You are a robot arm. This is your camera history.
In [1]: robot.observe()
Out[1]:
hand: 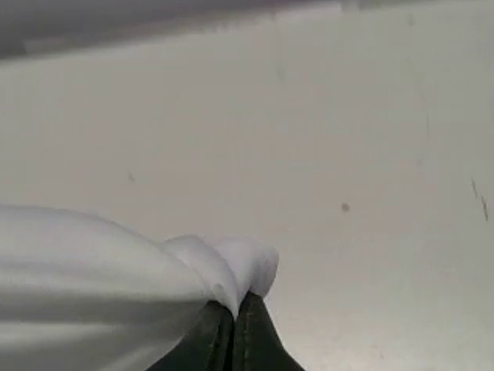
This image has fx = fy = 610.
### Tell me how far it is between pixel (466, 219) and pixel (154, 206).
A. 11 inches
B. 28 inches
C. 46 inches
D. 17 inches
A.

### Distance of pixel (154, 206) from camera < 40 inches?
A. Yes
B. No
A.

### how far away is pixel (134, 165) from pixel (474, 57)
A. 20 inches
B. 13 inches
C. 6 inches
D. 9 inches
B.

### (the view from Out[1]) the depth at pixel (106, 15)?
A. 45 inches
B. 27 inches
B.

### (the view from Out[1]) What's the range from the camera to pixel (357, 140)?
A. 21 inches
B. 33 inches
A.

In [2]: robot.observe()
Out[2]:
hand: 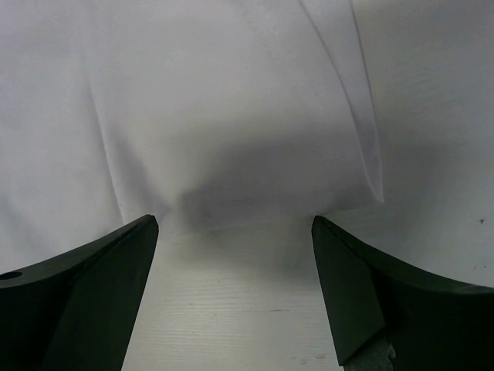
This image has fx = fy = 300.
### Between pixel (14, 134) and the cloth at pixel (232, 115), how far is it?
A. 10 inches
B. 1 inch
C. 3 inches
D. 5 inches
D.

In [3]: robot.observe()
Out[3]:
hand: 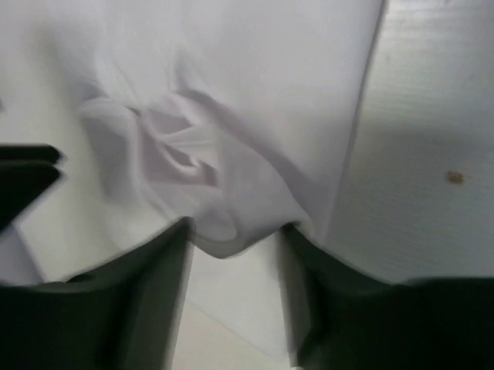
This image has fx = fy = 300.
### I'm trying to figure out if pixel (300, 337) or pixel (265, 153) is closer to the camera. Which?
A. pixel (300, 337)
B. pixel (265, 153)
A.

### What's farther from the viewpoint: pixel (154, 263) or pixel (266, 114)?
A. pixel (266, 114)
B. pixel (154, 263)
A.

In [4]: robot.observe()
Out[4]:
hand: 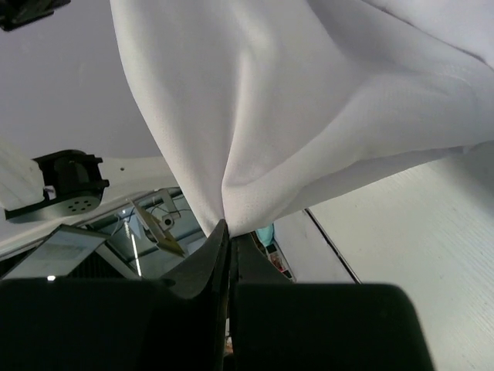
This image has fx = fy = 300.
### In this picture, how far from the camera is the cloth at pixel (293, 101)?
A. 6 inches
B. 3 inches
A.

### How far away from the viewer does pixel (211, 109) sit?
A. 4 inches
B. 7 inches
B.

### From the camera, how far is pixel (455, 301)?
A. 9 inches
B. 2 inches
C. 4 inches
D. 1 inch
A.

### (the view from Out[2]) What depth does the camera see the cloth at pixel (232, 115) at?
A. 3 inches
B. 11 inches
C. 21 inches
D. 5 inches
D.

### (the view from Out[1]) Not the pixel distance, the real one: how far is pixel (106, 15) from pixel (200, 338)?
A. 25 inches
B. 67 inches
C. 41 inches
A.

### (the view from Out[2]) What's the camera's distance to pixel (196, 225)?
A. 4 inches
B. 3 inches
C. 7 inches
C.

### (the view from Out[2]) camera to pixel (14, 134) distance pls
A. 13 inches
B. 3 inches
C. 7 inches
C.

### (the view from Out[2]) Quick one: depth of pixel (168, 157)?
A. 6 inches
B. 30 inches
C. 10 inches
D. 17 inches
A.

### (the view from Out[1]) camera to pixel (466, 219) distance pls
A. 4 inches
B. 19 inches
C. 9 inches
B.

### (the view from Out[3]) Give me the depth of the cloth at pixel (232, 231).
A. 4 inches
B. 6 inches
B.

